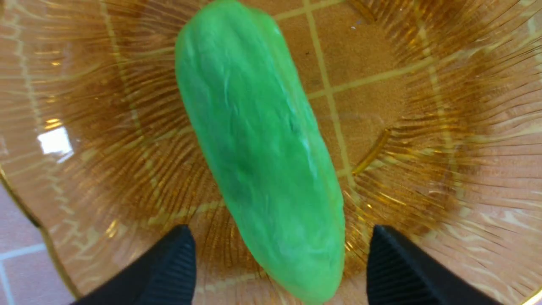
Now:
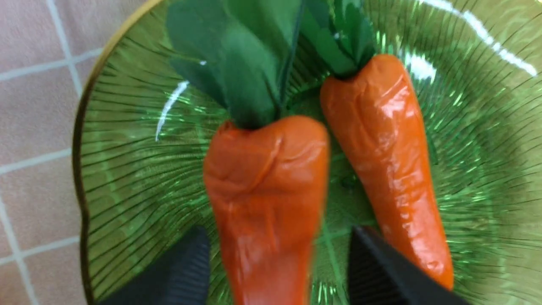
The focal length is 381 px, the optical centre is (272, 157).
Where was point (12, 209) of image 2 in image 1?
out of view
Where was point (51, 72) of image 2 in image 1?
out of view
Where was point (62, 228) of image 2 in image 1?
out of view
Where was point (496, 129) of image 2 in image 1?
out of view
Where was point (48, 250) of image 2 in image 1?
out of view
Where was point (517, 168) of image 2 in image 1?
out of view
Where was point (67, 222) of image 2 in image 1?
out of view
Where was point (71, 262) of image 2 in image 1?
out of view
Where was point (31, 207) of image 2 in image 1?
out of view
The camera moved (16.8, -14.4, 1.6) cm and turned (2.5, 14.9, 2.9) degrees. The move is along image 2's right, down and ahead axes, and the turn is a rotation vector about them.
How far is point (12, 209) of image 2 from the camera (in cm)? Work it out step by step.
Match in image 1: out of view, so can't triangulate
Estimated depth ≈ 18.5 cm
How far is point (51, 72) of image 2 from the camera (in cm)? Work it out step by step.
Match in image 1: out of view, so can't triangulate
Estimated depth ≈ 18.6 cm
